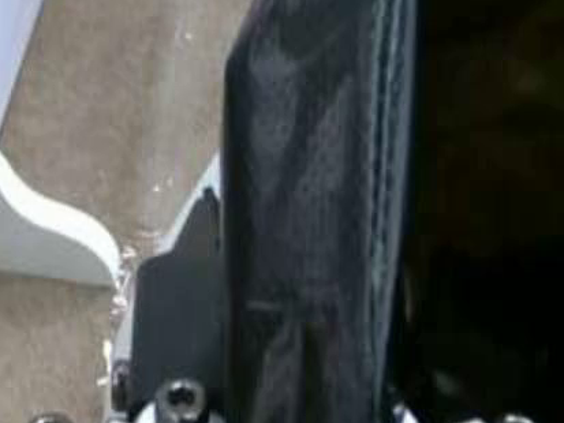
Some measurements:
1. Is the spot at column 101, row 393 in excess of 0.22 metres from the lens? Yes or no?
yes
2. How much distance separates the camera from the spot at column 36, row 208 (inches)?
20.5 inches
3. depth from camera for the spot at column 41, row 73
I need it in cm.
68.2 centimetres
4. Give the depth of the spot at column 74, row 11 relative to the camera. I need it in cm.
74.4 centimetres
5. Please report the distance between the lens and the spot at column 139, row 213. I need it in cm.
60.8 centimetres
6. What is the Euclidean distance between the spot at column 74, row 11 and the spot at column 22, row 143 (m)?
0.170 metres
